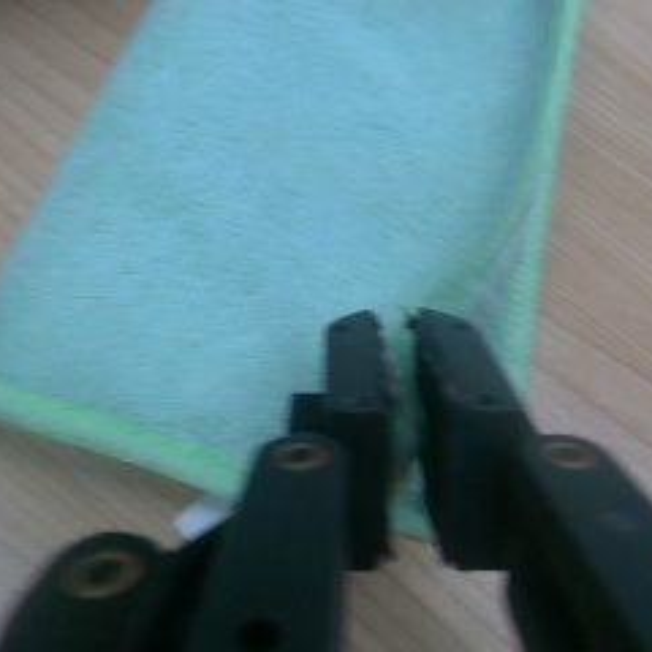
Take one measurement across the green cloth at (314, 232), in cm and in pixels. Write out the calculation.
True size ≈ 12.9 cm
Endpoints: (50, 182), (538, 276)
Apparent size = sqrt((538 - 50)^2 + (276 - 182)^2) = 497 px
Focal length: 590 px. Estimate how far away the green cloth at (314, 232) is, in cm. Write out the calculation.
Distance from the camera = focal length * true size / apparent size = 590 * 12.9 / 497 = 15.3 cm
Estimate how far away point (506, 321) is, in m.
0.134
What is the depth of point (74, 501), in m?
0.128
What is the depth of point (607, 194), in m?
0.156
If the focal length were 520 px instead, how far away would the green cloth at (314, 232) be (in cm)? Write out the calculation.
Distance from the camera = focal length * true size / apparent size = 520 * 12.9 / 497 = 13.5 cm
